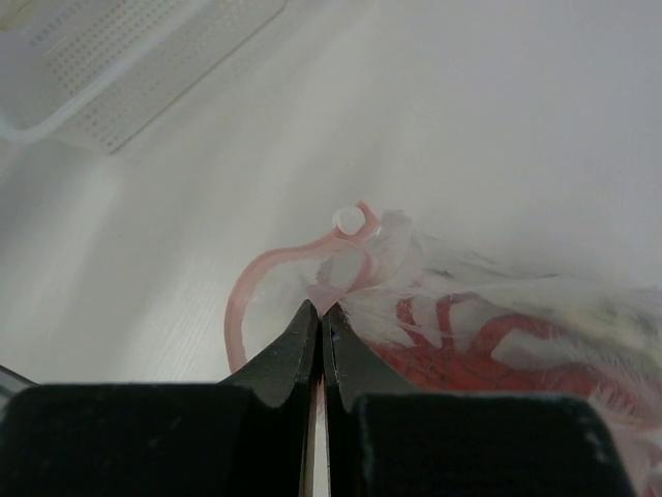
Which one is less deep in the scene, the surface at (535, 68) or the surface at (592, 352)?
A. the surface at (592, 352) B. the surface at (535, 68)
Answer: A. the surface at (592, 352)
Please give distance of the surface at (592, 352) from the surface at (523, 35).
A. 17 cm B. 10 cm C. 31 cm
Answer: C. 31 cm
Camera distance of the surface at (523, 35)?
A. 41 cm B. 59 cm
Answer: A. 41 cm
